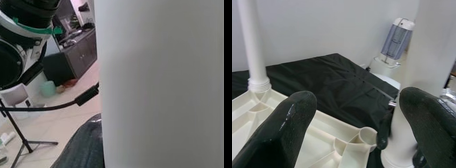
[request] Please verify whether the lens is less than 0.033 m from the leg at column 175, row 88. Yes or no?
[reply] No
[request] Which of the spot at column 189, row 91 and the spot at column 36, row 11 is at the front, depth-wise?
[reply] spot at column 189, row 91
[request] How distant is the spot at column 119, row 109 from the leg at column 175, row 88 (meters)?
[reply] 0.013
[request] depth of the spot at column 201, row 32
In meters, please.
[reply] 0.053
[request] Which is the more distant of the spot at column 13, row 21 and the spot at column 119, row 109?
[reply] spot at column 13, row 21
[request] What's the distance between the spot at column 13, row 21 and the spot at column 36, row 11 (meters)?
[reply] 0.025
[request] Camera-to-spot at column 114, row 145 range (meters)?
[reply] 0.060
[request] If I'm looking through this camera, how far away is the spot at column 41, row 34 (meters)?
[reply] 0.297
